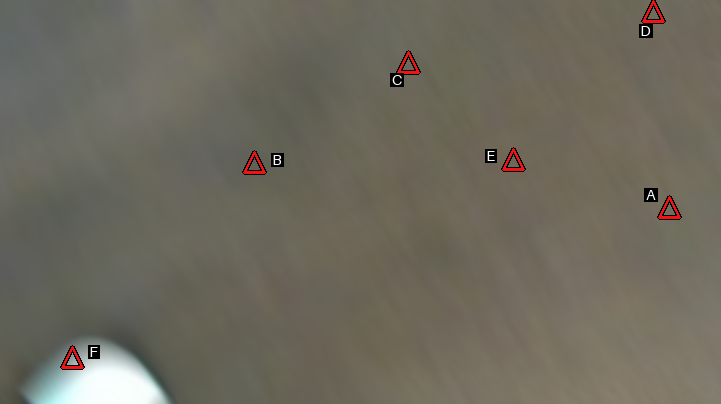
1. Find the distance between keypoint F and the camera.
approx. 18.2 inches
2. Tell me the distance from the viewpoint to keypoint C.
approx. 15.2 inches
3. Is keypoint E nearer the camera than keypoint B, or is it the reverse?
keypoint E
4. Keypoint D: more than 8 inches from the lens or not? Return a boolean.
true
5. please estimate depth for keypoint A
approx. 13.0 inches
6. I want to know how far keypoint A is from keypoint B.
approx. 7.6 inches
